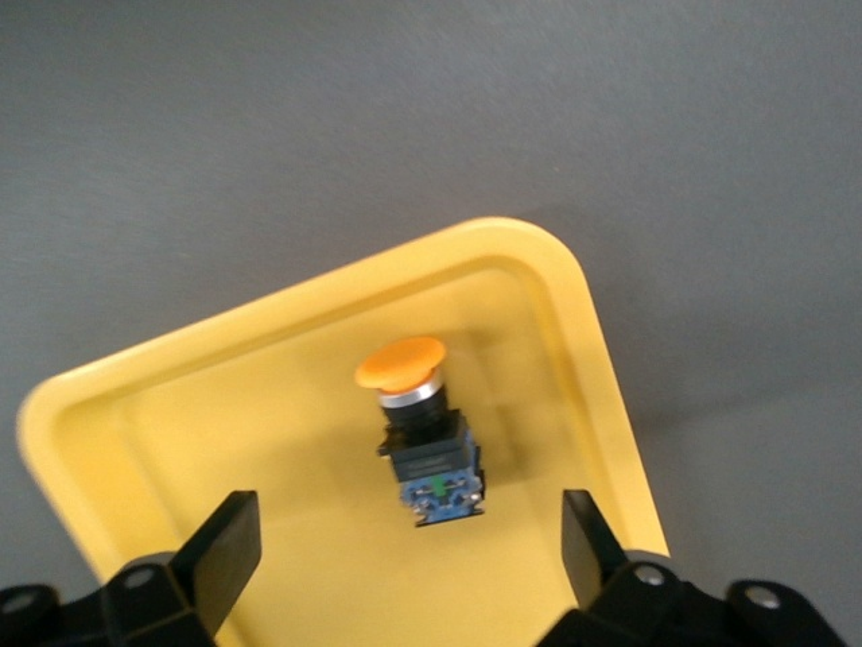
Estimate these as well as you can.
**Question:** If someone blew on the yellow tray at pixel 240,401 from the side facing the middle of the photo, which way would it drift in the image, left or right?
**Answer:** left

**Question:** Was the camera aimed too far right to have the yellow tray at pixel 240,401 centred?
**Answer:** yes

